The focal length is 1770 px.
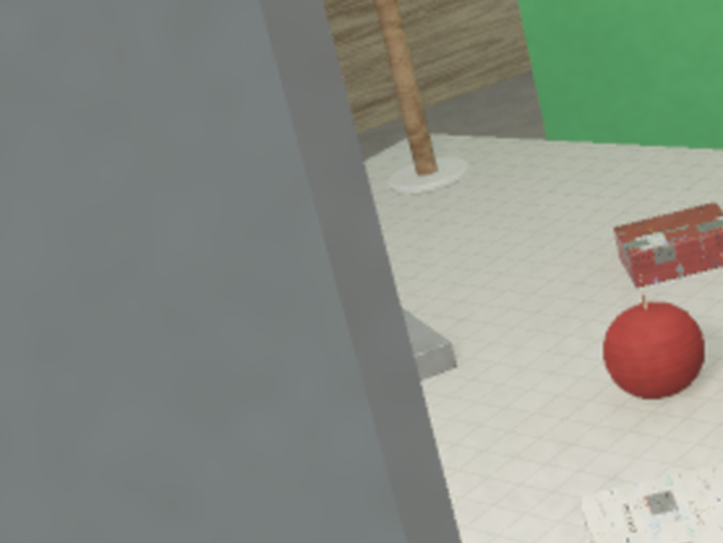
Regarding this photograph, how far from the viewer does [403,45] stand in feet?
5.41

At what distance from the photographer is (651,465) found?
3.545 feet

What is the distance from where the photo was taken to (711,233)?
132.8cm

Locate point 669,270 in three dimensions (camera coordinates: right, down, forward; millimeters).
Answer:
(234, -1, 1335)

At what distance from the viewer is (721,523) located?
94.9 centimetres

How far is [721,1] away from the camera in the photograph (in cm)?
177.3

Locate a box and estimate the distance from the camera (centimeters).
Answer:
(677, 244), 132.8 centimeters

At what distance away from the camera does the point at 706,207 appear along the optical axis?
138.1 centimetres

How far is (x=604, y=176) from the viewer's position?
159.2 centimetres

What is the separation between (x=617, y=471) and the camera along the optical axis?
3.560ft

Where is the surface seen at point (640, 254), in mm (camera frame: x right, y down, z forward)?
(211, -13, 1329)
